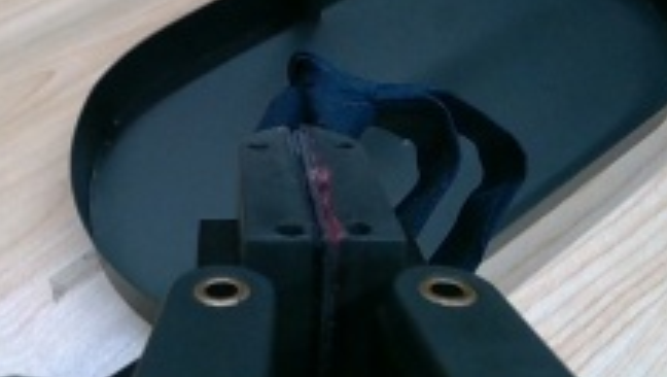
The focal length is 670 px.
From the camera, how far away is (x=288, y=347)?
0.086 meters

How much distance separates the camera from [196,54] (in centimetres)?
29.7

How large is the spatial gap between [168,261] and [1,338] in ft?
0.216

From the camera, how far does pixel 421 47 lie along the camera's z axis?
1.054 feet

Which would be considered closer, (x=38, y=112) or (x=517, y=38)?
(x=38, y=112)

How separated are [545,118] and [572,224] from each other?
0.164 feet

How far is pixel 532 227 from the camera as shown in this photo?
0.909 ft

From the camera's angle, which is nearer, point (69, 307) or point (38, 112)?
point (69, 307)

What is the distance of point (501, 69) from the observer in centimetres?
31.8

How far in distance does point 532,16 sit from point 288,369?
11.53 inches

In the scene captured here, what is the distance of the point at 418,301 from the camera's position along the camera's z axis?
0.073 metres

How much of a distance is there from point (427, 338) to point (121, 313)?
194 millimetres

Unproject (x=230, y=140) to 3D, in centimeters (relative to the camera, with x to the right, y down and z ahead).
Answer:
(-4.5, -2.1, 28.3)

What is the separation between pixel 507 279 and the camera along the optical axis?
264 mm

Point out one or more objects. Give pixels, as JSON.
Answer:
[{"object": "dark blue strap", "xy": [436, 134]}]

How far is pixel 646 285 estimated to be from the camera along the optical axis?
26.8 cm

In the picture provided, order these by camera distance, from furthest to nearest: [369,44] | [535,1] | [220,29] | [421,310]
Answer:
[535,1]
[369,44]
[220,29]
[421,310]

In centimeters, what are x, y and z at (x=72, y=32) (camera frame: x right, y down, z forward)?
(-12.9, -7.7, 31.4)
